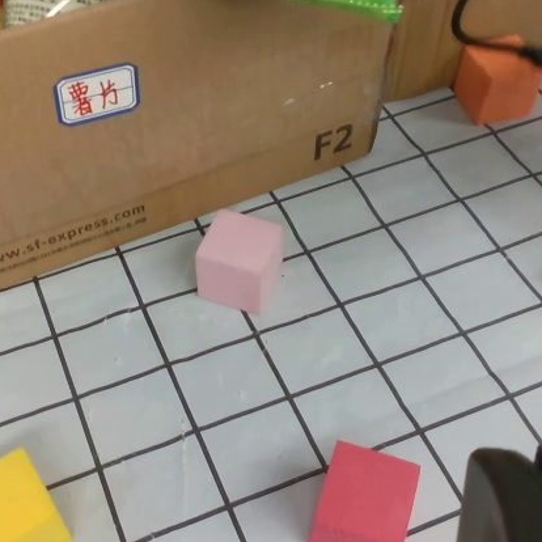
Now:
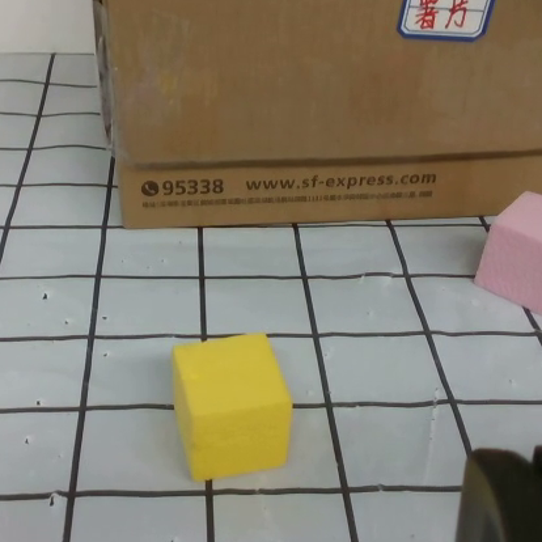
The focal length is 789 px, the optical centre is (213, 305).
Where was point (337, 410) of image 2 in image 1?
[106, 470]
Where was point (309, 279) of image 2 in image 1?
[59, 337]
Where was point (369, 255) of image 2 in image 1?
[107, 293]
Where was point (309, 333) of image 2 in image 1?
[70, 397]
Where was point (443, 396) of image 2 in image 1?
[188, 427]
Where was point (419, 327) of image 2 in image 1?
[160, 361]
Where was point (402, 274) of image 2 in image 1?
[138, 306]
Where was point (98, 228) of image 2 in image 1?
out of view
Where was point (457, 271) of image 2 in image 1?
[183, 288]
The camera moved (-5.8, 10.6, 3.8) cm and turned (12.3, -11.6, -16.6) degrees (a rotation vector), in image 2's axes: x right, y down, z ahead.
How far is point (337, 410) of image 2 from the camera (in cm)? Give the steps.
Match in image 1: (106, 470)
Lens distortion: small
Corrected for the turn = (106, 470) rotated by (-12.3, 11.6, 16.6) degrees = (193, 635)
Shift in y = 635 - 410 = 225 px
Pixels from centre = 635 - 305 = 330 px
Depth = (focal length * move down - pixels from centre * move ahead) / shift = (789 * 10.6 - 330 * 3.8) / 225 = (8363.4 - 1254) / 225 = 7109.4 / 225 = 31.6 cm
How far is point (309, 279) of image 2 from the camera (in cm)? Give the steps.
Match in image 1: (59, 337)
Lens distortion: small
Corrected for the turn = (59, 337) rotated by (-12.3, 11.6, 16.6) degrees = (190, 483)
Shift in y = 483 - 279 = 204 px
Pixels from centre = 483 - 305 = 178 px
Depth = (focal length * move down - pixels from centre * move ahead) / shift = (789 * 10.6 - 178 * 3.8) / 204 = (8363.4 - 676.4) / 204 = 7687 / 204 = 37.7 cm
